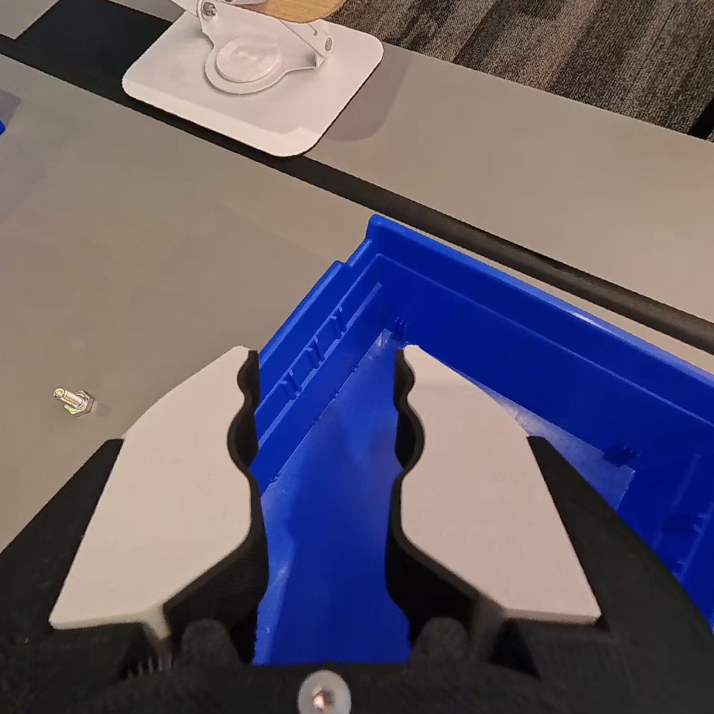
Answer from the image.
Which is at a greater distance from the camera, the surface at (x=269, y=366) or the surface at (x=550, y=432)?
the surface at (x=550, y=432)
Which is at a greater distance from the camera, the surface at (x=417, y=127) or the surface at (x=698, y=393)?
the surface at (x=417, y=127)
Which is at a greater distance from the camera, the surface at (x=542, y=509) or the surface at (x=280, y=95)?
the surface at (x=280, y=95)
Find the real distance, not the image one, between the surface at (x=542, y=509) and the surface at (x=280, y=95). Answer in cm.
46.3 cm
